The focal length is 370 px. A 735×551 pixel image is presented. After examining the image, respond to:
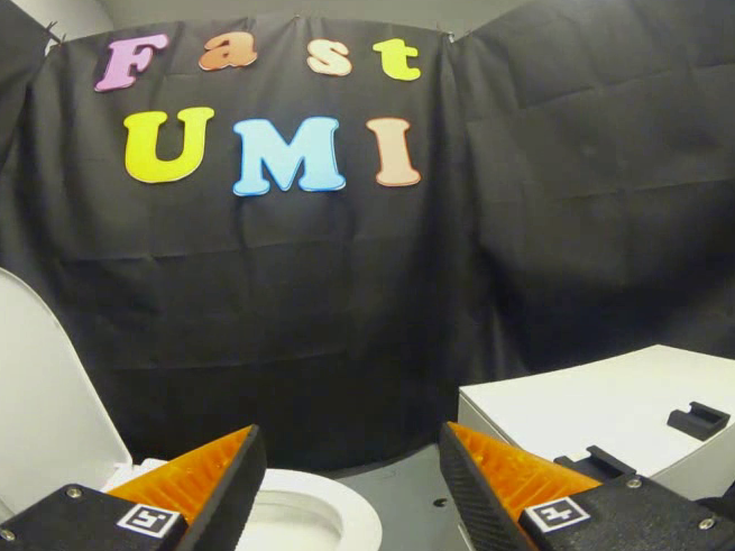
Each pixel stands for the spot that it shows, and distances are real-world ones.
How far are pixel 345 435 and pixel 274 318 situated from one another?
0.530 metres

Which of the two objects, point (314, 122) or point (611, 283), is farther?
point (314, 122)

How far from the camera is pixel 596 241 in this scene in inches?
31.40

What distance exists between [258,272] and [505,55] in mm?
1247

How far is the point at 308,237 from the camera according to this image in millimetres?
1134

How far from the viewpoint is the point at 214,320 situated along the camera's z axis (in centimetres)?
102.1

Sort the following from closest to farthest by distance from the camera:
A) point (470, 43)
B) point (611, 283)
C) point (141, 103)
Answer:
point (611, 283)
point (141, 103)
point (470, 43)

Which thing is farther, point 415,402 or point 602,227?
point 415,402

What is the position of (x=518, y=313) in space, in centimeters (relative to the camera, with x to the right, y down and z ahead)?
(46.9, 13.5, 106.7)

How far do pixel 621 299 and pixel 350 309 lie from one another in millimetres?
795

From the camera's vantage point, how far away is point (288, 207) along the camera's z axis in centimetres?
112.4

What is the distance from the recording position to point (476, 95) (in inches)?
47.80

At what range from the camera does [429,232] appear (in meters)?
1.279

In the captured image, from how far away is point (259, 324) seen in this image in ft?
3.483

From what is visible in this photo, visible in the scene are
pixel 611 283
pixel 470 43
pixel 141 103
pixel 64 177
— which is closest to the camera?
pixel 611 283

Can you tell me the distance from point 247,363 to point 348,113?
1.039m

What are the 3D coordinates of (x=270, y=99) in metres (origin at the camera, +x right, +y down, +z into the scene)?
(-0.343, -0.728, 1.151)

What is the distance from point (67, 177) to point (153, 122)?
0.374m

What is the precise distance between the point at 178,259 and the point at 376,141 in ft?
2.664

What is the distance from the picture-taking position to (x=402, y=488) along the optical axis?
3.202 ft

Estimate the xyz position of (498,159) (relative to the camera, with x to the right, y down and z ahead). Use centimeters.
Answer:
(44.0, -44.1, 111.9)

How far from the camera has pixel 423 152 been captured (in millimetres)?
1286

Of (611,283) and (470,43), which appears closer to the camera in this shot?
(611,283)
